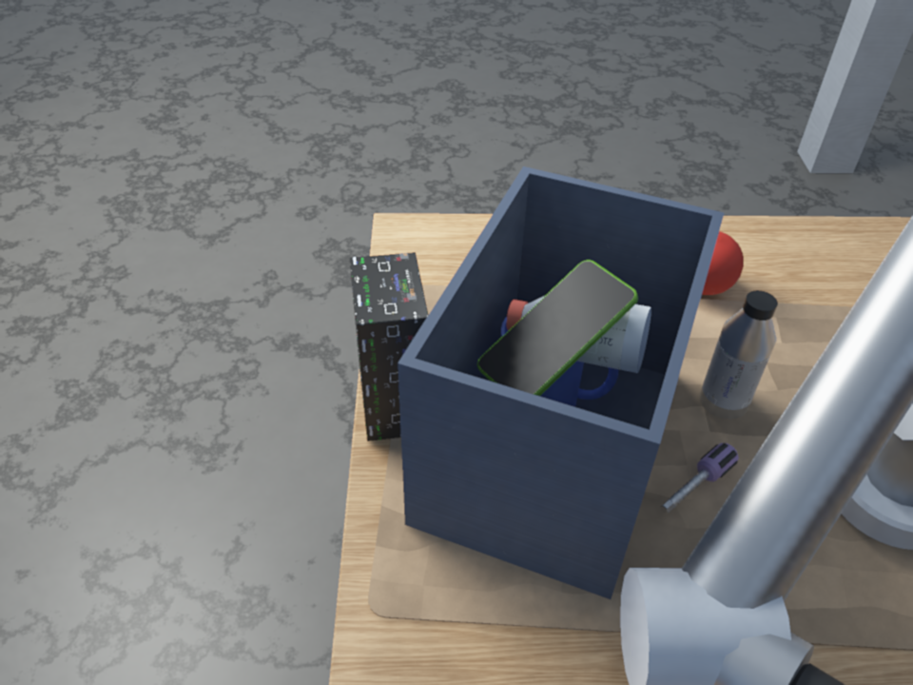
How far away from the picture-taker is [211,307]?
6.548 feet

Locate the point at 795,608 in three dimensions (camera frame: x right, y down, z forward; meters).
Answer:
(0.299, 0.235, 0.710)

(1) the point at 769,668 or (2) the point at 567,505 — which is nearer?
(1) the point at 769,668

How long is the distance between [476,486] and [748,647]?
0.781ft

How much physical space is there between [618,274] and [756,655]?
409mm

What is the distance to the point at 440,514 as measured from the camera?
726 mm

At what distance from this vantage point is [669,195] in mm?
2393

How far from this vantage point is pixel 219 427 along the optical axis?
1724mm

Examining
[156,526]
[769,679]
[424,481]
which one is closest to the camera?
[769,679]

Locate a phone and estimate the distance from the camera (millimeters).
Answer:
(558,329), 709 millimeters

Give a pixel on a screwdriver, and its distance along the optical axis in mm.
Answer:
(707, 471), 793 mm

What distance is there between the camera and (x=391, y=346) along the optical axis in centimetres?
74.3

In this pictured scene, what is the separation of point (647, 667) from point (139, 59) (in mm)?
3005

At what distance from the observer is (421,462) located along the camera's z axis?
0.684 metres

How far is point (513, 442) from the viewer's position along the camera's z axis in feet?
2.030

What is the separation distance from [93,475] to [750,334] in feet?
4.437

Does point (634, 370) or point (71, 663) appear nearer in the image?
point (634, 370)

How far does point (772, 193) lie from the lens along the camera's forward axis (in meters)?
2.412

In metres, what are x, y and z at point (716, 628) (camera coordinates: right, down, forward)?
(0.182, 0.199, 0.561)
